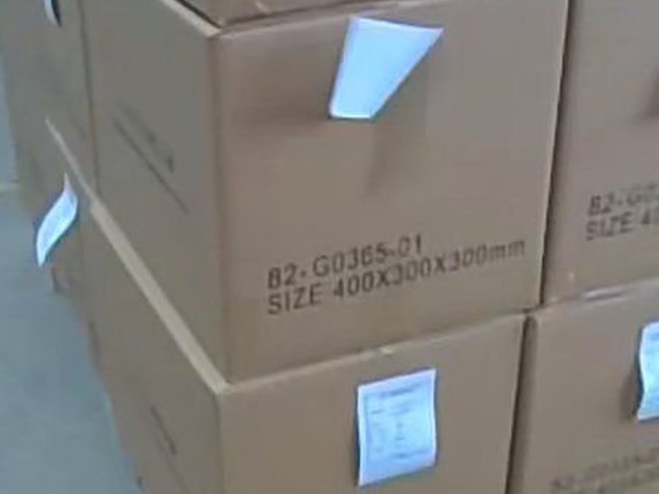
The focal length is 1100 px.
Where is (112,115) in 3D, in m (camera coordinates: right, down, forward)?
(-0.218, -0.133, 1.092)

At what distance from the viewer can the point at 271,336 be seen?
0.912 m

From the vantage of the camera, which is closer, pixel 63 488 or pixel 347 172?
pixel 347 172

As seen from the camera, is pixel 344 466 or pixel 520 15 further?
pixel 344 466

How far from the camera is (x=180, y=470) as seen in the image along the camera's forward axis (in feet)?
3.425

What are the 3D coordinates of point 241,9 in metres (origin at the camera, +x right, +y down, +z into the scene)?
(-0.062, -0.168, 0.776)

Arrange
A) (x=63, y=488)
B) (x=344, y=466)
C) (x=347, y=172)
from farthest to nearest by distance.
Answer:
(x=63, y=488) > (x=344, y=466) > (x=347, y=172)

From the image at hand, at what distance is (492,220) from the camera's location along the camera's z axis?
3.138ft

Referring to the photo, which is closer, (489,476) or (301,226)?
(301,226)

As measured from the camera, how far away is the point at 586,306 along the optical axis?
1.040 meters

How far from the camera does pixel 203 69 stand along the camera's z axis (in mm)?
791

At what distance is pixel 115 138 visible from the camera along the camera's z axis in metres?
1.109

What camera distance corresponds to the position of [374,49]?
0.792 meters

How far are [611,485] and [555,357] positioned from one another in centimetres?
20.0

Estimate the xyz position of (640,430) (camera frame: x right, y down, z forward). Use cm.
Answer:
(30.2, 18.1, 113.7)

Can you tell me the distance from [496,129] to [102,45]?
1.346 feet

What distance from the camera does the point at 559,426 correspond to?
42.85 inches

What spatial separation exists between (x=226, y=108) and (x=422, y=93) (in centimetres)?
16.5

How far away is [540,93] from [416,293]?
0.193 m

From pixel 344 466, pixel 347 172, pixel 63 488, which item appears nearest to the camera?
pixel 347 172

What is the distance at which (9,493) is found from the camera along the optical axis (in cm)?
141.4

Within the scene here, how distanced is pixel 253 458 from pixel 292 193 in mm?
247

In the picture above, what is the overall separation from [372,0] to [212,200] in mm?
191
